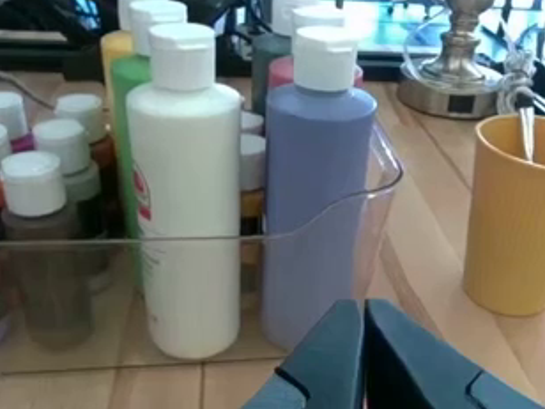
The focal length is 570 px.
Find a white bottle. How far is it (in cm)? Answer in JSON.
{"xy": [183, 108], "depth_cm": 22.9}
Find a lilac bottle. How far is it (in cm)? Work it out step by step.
Location: (319, 110)
Endpoints: (268, 186), (363, 188)
Size in the image = √((363 - 268)² + (188 - 186)²) = 95 px
True size ≈ 4.4 cm
Distance from the camera = focal length · true size / size in the image = 570 · 4.4 / 95 = 26.4 cm
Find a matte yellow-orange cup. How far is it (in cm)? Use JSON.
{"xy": [537, 200], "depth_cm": 30.2}
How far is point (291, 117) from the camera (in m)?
0.242
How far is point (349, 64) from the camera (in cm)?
24.3
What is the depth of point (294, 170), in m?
0.253
